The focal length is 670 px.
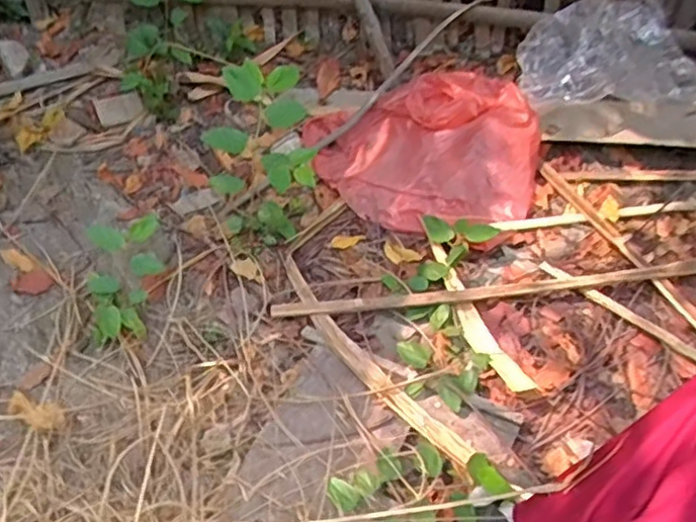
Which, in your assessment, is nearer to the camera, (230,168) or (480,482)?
(480,482)

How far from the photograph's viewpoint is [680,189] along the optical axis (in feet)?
3.846

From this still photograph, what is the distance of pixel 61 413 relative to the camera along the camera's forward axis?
0.838m

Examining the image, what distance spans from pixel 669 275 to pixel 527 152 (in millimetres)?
298

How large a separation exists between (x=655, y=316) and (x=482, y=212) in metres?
0.311

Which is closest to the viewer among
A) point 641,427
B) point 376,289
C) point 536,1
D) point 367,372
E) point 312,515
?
point 641,427

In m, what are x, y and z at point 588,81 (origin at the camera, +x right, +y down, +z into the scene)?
(0.394, -0.296, 1.163)

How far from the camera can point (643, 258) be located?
43.07 inches

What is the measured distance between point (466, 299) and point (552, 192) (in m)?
0.303

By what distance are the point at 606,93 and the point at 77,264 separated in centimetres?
89.7

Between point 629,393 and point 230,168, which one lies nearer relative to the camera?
point 629,393

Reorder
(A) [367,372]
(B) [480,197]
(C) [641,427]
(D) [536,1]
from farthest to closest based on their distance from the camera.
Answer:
(D) [536,1] > (B) [480,197] > (A) [367,372] > (C) [641,427]

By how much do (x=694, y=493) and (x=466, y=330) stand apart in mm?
504

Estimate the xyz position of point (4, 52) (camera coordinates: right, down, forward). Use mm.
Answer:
(-670, -407, 1272)

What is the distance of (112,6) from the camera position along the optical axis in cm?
139.3

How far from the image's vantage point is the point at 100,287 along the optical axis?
2.999ft

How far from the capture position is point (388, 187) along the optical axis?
1149mm

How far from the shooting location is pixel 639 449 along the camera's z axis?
0.586 meters

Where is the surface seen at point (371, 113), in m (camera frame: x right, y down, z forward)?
(0.041, -0.271, 1.259)

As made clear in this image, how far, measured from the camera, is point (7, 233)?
102.8 centimetres

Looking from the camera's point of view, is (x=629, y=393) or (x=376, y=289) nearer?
(x=629, y=393)

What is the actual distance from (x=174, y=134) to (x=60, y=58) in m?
0.307

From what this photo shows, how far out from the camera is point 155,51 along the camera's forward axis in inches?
50.01
